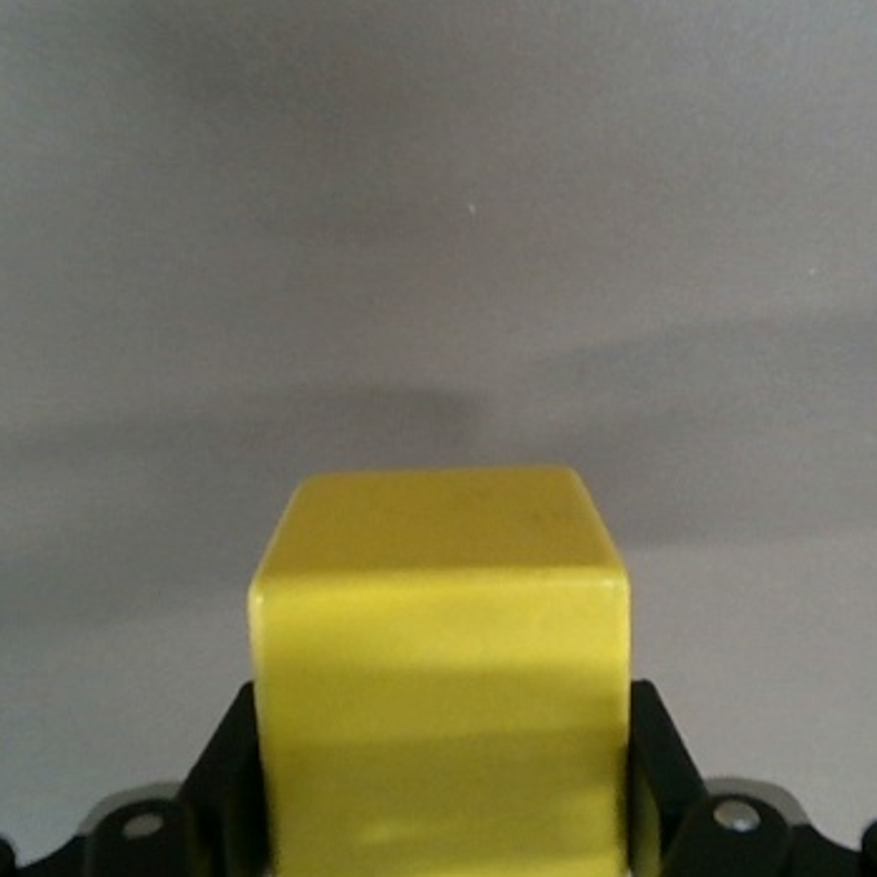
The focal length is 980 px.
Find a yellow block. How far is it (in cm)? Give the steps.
Pixel: (435, 611)
Edge pixels: (257, 695), (626, 682)
Apparent size = √((626 − 257)² + (695 − 682)²) = 369 px
Actual size ≈ 4.7 cm
Distance from the camera = focal length × actual size ÷ apparent size = 980 × 4.7 ÷ 369 = 12.5 cm
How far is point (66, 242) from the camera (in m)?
0.21
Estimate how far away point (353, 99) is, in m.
0.20
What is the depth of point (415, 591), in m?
0.12
